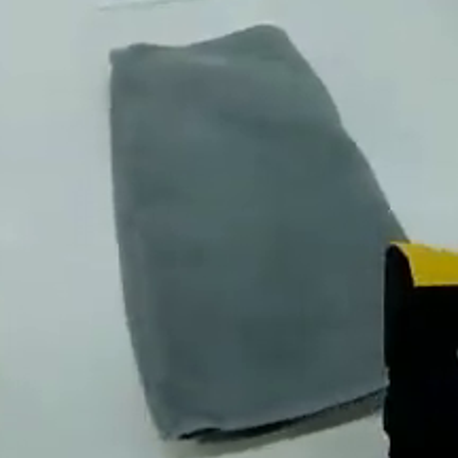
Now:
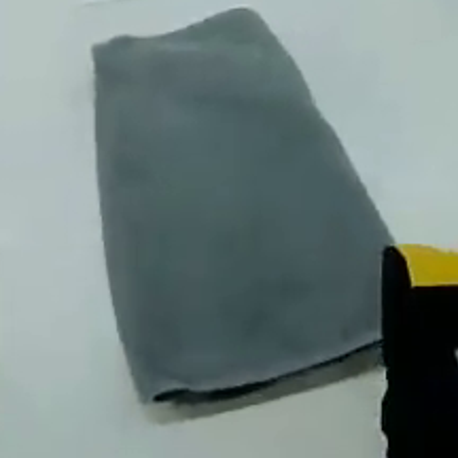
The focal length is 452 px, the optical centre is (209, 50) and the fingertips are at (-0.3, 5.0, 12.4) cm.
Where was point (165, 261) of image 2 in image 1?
[185, 283]
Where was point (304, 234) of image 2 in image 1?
[332, 264]
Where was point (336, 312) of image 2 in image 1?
[362, 348]
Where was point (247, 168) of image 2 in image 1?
[274, 192]
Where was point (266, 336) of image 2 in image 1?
[290, 371]
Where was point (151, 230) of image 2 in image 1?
[170, 248]
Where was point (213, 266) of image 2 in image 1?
[237, 294]
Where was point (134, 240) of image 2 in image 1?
[152, 260]
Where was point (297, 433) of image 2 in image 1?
out of view
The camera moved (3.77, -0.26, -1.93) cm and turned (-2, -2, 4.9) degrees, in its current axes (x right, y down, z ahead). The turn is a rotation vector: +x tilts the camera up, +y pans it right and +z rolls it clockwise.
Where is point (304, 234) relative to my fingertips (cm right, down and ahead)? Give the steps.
In image 1: (332, 264)
Lens distortion: too large to triangulate
Depth by eye ≈ 28.5 cm
Right of the camera ≈ 6.5 cm
Down from the camera ≈ 12.5 cm
From the fingertips = (right, down, depth) - fingertips = (6.5, 12.5, 28.5) - (-0.3, 5.0, 12.4) = (6.8, 7.5, 16.1) cm
Between the fingers? no
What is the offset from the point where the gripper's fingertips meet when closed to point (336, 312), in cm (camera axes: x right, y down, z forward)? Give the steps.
In image 1: (362, 348)
Lens distortion: too large to triangulate
Depth by eye ≈ 23.3 cm
Right of the camera ≈ 7.7 cm
Down from the camera ≈ 15.9 cm
From the fingertips = (right, down, depth) - fingertips = (7.7, 15.9, 23.3) - (-0.3, 5.0, 12.4) = (8.0, 10.9, 10.9) cm
Between the fingers? no
